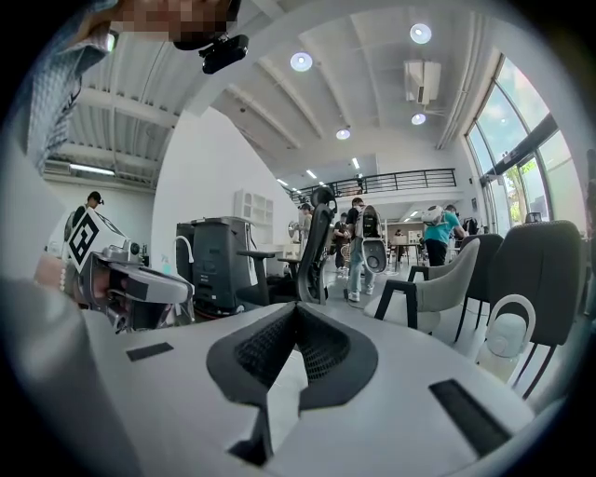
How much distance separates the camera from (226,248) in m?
1.27

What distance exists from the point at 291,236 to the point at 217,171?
2.70 m

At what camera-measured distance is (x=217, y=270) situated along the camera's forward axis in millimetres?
1253

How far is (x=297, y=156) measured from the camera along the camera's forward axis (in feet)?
20.06

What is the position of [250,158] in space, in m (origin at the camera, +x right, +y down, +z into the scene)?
(-1.196, -1.944, 3.187)

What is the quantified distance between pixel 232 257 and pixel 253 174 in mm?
2637

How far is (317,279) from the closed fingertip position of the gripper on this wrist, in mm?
807

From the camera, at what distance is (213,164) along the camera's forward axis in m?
2.22

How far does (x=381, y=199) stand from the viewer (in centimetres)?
472.2

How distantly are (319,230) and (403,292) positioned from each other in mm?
522

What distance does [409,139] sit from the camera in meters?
3.94

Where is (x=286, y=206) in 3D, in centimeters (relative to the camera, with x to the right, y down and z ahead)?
(-38.5, -94.2, 439.0)

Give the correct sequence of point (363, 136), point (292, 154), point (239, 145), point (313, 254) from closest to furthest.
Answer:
1. point (313, 254)
2. point (239, 145)
3. point (363, 136)
4. point (292, 154)

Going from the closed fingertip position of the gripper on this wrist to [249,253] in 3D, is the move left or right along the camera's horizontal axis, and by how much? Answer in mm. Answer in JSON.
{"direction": "left", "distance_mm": 273}

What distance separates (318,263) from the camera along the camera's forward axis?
2.964 ft

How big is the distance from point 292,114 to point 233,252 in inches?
235.81

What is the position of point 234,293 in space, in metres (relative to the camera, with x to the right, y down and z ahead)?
(-0.636, 0.574, 1.266)

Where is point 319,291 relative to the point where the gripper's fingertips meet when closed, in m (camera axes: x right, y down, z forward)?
(0.141, 0.294, 0.739)

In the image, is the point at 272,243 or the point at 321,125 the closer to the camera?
the point at 272,243

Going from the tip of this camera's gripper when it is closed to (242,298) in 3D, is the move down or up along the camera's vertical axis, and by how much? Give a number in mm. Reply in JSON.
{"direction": "down", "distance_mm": 366}

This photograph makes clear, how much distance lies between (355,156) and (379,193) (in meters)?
1.86

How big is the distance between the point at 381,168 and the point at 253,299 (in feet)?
20.34

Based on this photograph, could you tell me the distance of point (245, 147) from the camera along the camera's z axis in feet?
9.99

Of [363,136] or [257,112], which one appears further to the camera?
[363,136]

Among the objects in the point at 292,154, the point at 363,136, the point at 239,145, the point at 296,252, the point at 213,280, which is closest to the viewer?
the point at 213,280

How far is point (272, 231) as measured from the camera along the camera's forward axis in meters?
3.59

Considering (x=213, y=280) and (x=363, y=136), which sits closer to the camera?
(x=213, y=280)
